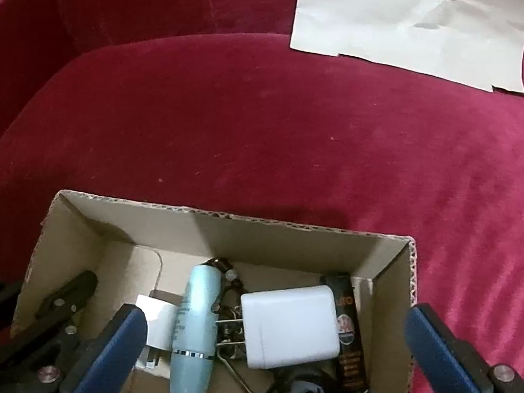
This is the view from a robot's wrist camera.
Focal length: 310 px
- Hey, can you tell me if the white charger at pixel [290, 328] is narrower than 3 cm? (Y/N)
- N
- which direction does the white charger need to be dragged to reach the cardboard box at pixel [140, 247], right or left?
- left
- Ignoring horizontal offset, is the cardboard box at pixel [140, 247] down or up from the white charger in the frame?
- up
